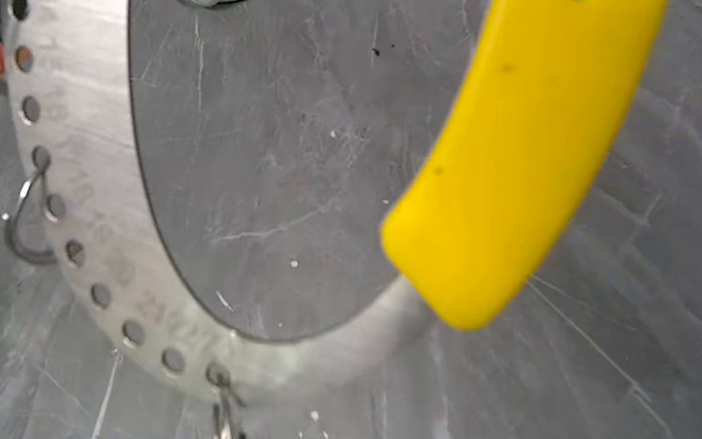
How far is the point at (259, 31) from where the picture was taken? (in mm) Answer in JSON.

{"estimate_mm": 537}

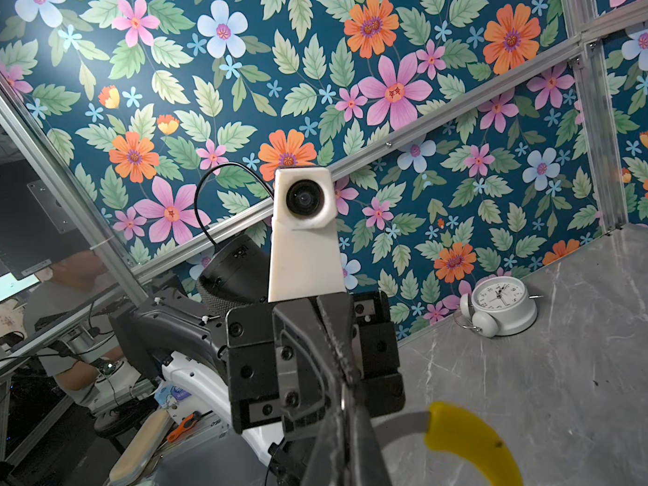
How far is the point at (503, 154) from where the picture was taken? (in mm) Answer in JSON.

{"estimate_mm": 671}

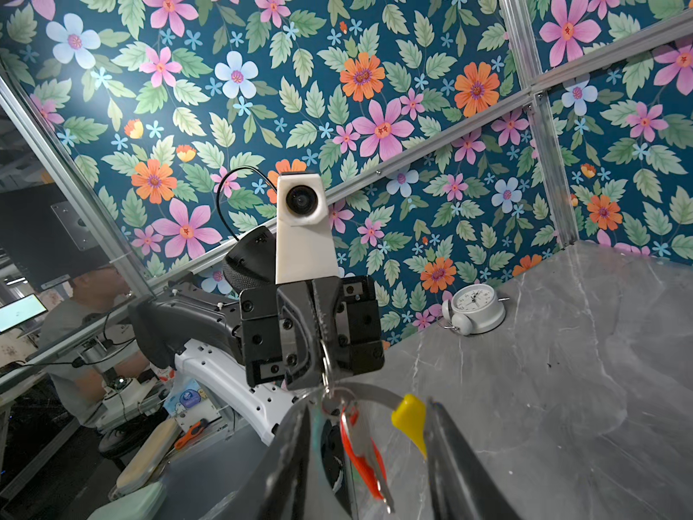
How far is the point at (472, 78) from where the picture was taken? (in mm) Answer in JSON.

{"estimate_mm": 687}

